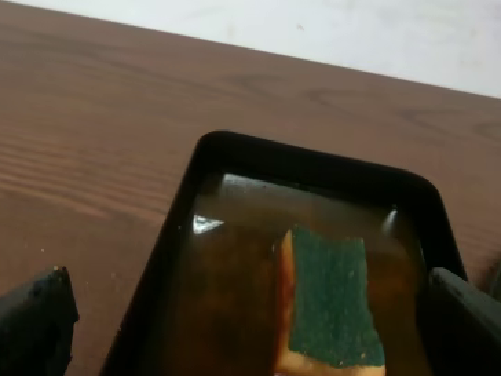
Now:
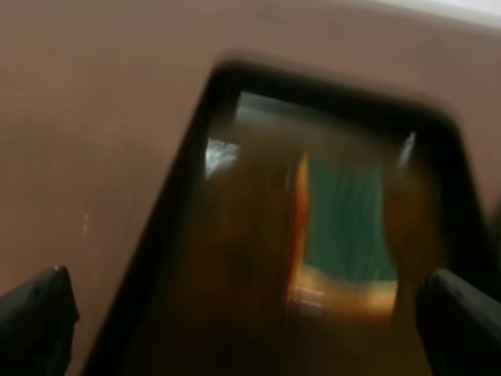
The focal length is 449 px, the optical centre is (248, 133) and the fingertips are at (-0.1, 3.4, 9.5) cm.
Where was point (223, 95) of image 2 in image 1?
[209, 168]
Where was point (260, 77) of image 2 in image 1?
[244, 146]
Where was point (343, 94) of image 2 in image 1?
[326, 164]
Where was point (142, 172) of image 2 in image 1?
[129, 248]
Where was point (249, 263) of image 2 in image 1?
[236, 336]
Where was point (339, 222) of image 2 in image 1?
[325, 292]
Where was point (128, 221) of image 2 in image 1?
[114, 297]
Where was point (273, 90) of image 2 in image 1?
[257, 160]
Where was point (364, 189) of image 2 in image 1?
[348, 258]
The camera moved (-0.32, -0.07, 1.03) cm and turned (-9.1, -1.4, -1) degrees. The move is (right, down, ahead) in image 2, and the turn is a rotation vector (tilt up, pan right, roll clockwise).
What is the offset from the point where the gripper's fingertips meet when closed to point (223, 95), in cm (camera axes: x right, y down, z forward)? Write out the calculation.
In image 1: (209, 168)
Lens distortion: small
Without the rotation = (209, 168) rotated by (9.1, 1.4, 1) degrees = (220, 96)
Disparity in x = 220 - 223 = -3 px, too small to triangulate
Depth by eye ≈ 35.4 cm
Right of the camera = (x - centre x) × depth / focal length = (223 - 248) × 35.4 / 449 = -2.0 cm
Down from the camera = (y - centre y) × depth / focal length = (95 - 133) × 35.4 / 449 = -3.0 cm
Offset = (right, down, depth) - fingertips = (-2.0, -3.0, 35.4) - (-0.1, 3.4, 9.5) = (-1.9, -6.4, 25.9) cm
If I closed now, would that point be between the fingertips? no
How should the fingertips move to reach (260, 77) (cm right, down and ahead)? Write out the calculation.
In image 1: (244, 146)
Lens distortion: small
Without the rotation = (244, 146) rotated by (9.1, 1.4, 1) degrees = (255, 74)
Disparity in x = 255 - 260 = -5 px, too small to triangulate
Depth by eye ≈ 34.9 cm
Right of the camera = (x - centre x) × depth / focal length = (260 - 248) × 34.9 / 449 = 0.9 cm
Down from the camera = (y - centre y) × depth / focal length = (77 - 133) × 34.9 / 449 = -4.4 cm
Offset = (right, down, depth) - fingertips = (0.9, -4.4, 34.9) - (-0.1, 3.4, 9.5) = (1.0, -7.8, 25.4) cm
If I closed now, would that point be between the fingertips? no
